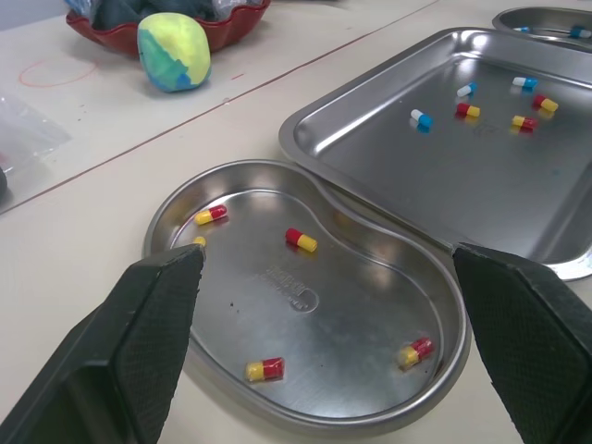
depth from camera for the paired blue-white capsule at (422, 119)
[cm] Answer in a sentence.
The paired blue-white capsule at (422, 119) appears at a camera distance of 29.8 cm.

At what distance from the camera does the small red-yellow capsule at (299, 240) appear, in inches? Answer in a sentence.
The depth of the small red-yellow capsule at (299, 240) is 8.3 in.

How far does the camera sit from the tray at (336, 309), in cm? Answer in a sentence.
The tray at (336, 309) sits 18.4 cm from the camera.

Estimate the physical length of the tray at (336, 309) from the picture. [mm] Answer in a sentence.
The longest measurement of the tray at (336, 309) is around 168 mm.

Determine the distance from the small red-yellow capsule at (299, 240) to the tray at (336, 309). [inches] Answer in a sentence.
The distance separating the small red-yellow capsule at (299, 240) and the tray at (336, 309) is roughly 1.9 in.

